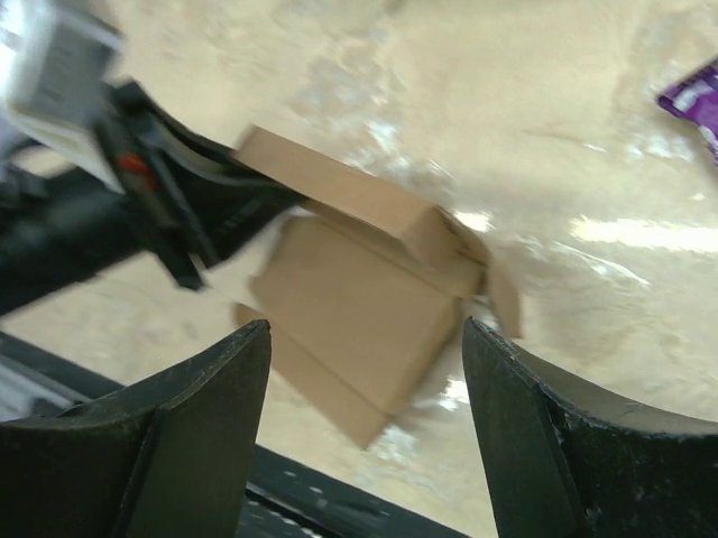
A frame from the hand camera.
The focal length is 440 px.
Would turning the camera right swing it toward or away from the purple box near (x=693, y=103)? Toward.
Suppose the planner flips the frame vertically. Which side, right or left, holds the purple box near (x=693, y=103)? Right.
